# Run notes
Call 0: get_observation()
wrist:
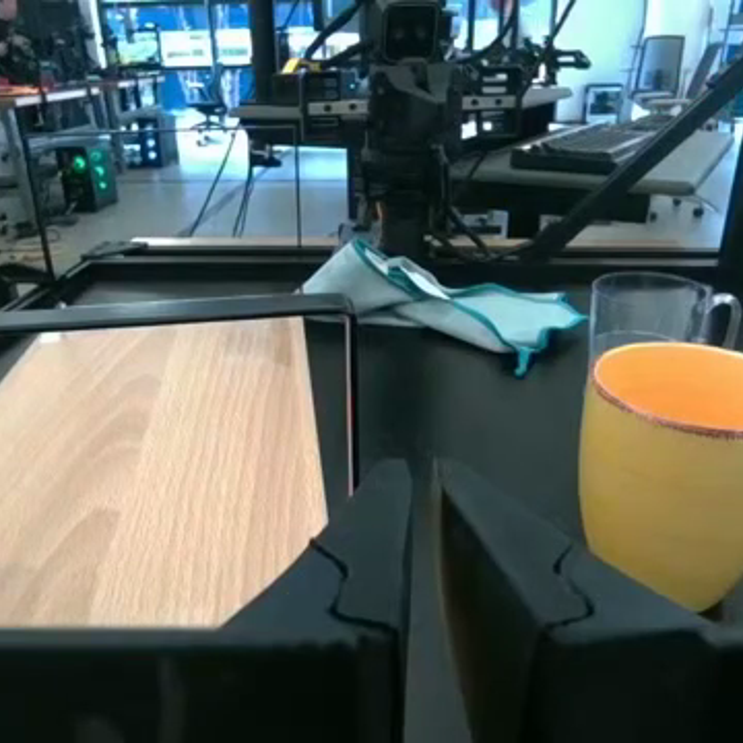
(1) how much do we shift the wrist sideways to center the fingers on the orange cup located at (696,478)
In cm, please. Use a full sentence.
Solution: Centering the tool tip on the orange cup located at (696,478) calls for a sideways translation of 11.5 cm right.
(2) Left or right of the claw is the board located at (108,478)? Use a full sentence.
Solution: Aligning the TCP with the board located at (108,478) requires a shift to the left.
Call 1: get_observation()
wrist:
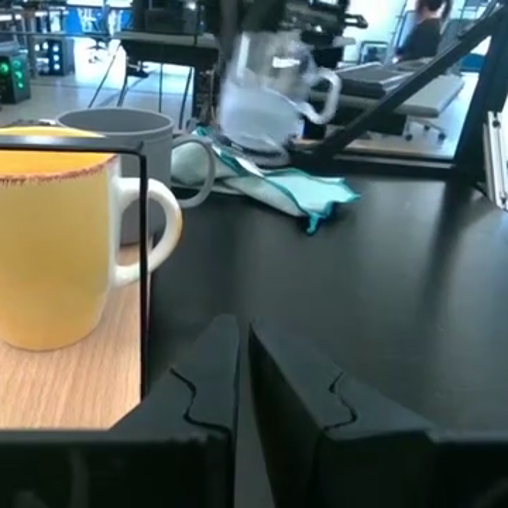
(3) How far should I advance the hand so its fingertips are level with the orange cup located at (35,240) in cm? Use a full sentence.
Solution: In the gripper's forward direction, the gap from the tips to the orange cup located at (35,240) measures 9.7 cm.
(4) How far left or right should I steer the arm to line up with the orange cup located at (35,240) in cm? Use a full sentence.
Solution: The horizontal offset in the image from the tool tip to the orange cup located at (35,240) is 8.4 cm left.
